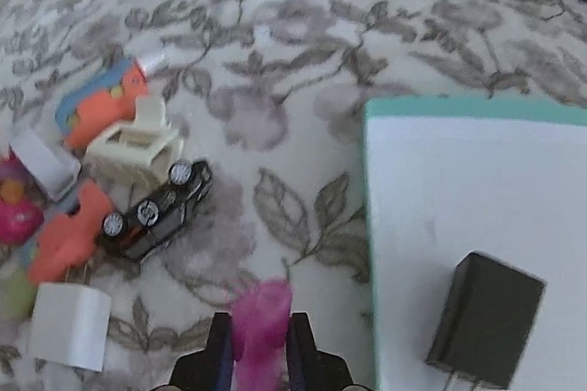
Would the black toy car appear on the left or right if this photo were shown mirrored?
right
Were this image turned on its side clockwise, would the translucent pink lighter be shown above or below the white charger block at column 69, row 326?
below
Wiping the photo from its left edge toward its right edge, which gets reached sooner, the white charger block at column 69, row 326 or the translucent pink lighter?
the white charger block
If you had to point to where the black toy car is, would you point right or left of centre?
left
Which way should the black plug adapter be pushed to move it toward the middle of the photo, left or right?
left
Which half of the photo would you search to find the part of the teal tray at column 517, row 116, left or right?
right
